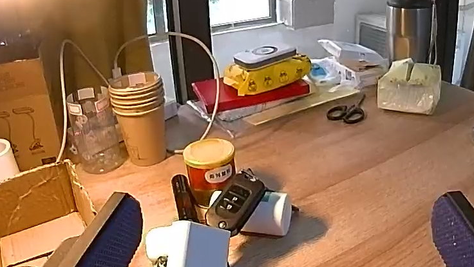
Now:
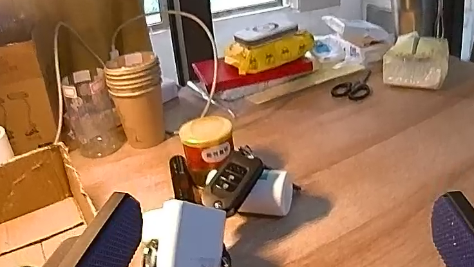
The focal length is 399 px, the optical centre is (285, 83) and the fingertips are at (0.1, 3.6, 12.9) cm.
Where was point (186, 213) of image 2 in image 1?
[193, 233]
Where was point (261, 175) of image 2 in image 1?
[263, 197]
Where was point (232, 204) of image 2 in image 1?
[236, 225]
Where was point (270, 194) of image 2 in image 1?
[271, 215]
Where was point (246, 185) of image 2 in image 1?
[249, 207]
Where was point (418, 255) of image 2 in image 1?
out of view
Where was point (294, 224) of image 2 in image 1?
[293, 244]
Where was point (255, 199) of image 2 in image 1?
[257, 220]
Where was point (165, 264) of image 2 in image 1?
out of view
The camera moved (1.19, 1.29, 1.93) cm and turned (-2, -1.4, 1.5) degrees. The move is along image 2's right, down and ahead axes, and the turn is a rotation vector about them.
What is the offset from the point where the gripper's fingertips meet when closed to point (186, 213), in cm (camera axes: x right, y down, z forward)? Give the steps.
Match in image 1: (193, 233)
Lens distortion: large, but it mostly cancels out here
Without the rotation = (193, 233) rotated by (2, 1.4, -1.5) degrees = (208, 219)
Disparity in x = 208 − 186 = 22 px
Pixels from centre = 208 − 285 = -77 px
Depth = (focal length × move right − pixels from centre × move ahead) / disparity = (399 × 1.19 − (-77) × 1.93) / 22 = (474.81 − (-148.61)) / 22 = 623.42 / 22 = 28.3 cm
Right of the camera ≈ -7.6 cm
Down from the camera ≈ 9.9 cm
Offset = (right, down, depth) − fingertips = (-7.6, 9.9, 28.3) − (0.1, 3.6, 12.9) = (-7.7, 6.3, 15.4) cm
Would closing now pinch that exact spot? no
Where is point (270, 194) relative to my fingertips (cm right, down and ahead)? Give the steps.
Match in image 1: (271, 215)
Lens distortion: small
Without the rotation = (271, 215) rotated by (2, 1.4, -1.5) degrees = (284, 200)
Disparity in x = 284 − 270 = 14 px
Pixels from centre = 284 − 285 = -1 px
Depth = (focal length × move right − pixels from centre × move ahead) / disparity = (399 × 1.19 − (-1) × 1.93) / 14 = (474.81 − (-1.93)) / 14 = 476.74 / 14 = 34.1 cm
Right of the camera ≈ -1.4 cm
Down from the camera ≈ 9.8 cm
Offset = (right, down, depth) − fingertips = (-1.4, 9.8, 34.1) − (0.1, 3.6, 12.9) = (-1.5, 6.2, 21.2) cm
Would closing now pinch that exact spot? no
